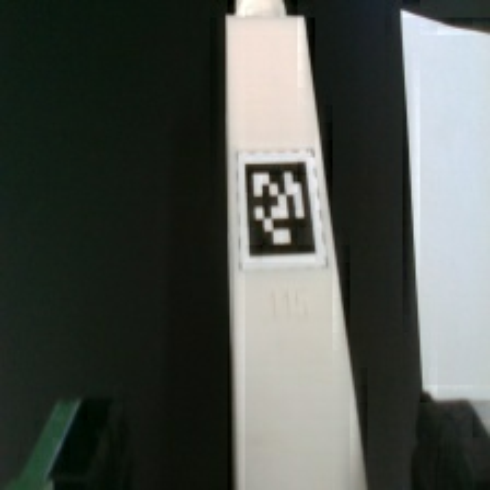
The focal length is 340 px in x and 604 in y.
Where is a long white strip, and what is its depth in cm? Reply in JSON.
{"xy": [296, 425], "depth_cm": 8.2}
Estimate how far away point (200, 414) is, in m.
0.114
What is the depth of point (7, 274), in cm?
12.6
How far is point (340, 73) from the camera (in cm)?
17.1
